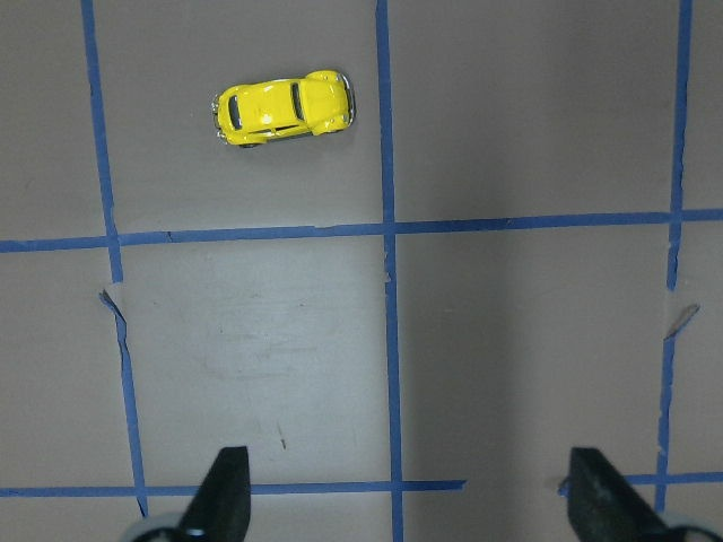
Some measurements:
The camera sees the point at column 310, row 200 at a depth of 441 mm.
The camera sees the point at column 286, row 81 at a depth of 403 mm.
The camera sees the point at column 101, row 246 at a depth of 452 mm.
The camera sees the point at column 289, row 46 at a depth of 423 mm.
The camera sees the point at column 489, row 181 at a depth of 434 mm.
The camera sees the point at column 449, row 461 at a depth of 475 mm.
